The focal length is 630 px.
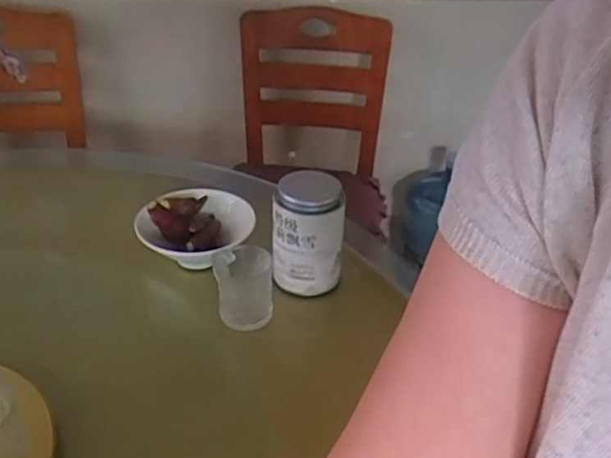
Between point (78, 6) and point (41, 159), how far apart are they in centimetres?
76.3

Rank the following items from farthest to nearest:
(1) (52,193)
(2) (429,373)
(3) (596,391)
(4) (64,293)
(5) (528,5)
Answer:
1. (5) (528,5)
2. (1) (52,193)
3. (4) (64,293)
4. (2) (429,373)
5. (3) (596,391)

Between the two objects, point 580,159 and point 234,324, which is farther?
point 234,324

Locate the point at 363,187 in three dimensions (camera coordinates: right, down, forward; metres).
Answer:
(0.167, -0.121, 1.820)

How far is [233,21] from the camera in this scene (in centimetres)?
181.2

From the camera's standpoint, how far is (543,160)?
246mm

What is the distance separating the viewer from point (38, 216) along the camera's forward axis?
1052mm

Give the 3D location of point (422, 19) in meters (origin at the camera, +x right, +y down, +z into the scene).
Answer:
(0.310, -0.556, 1.665)

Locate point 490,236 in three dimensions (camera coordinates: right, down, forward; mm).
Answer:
(79, 3, 268)

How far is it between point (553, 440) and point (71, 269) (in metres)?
0.823

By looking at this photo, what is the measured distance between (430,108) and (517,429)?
164.1cm

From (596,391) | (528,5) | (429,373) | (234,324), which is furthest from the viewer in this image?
(528,5)

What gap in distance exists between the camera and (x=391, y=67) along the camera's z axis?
1.678 metres

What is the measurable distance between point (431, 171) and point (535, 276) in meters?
1.737

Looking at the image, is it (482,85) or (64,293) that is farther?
(482,85)

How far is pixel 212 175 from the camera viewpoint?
1191 millimetres

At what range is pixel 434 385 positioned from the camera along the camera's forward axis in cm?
28.0

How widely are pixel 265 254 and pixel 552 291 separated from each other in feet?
1.998

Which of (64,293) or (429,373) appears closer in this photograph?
(429,373)

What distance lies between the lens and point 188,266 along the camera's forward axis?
949mm

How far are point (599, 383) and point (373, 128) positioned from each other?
1.542 m

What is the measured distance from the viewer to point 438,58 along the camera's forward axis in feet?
5.787

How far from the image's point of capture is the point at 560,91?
0.245m
